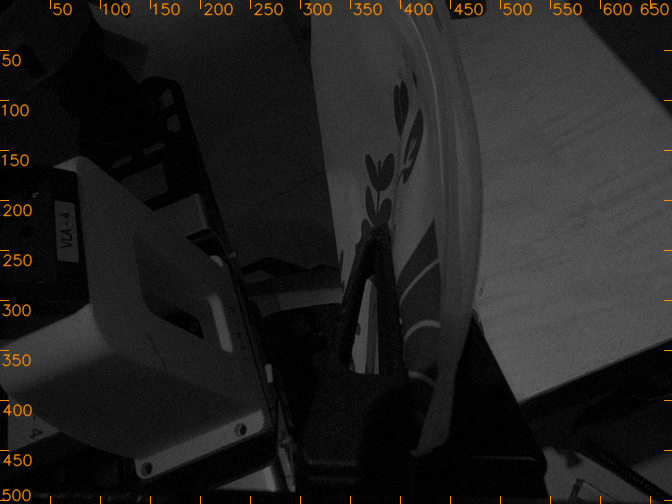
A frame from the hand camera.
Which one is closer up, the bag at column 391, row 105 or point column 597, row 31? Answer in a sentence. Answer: The bag at column 391, row 105 is closest.
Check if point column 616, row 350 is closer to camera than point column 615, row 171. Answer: Yes
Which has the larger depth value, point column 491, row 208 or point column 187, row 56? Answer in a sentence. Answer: The more distant is point column 187, row 56.
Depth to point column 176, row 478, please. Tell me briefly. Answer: Depth: 42 centimeters.
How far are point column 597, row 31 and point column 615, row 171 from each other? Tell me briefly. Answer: Approximately 12 centimeters.
